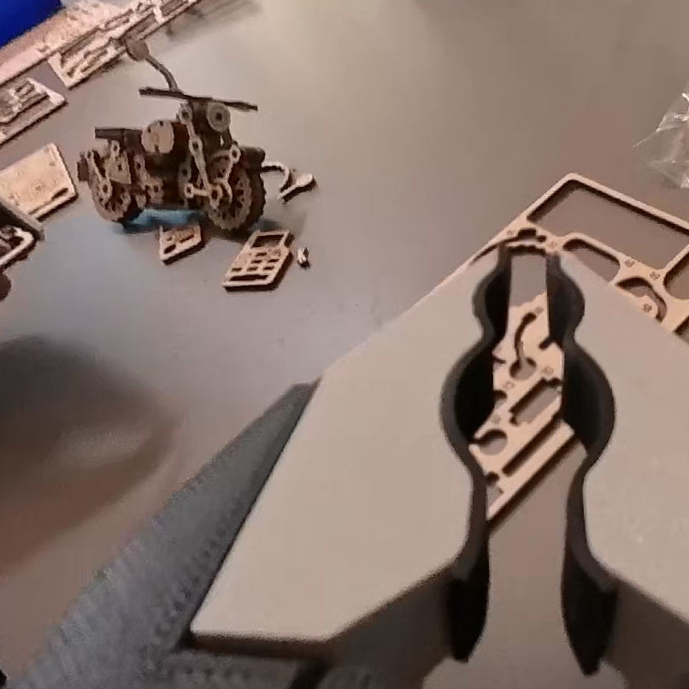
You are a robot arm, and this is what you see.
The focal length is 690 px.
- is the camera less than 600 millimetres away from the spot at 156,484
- Yep
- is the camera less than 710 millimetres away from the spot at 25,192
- Yep
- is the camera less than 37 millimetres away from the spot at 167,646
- Nope
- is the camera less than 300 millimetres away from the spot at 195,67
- Nope
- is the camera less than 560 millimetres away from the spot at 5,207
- Yep
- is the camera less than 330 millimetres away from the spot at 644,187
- Yep
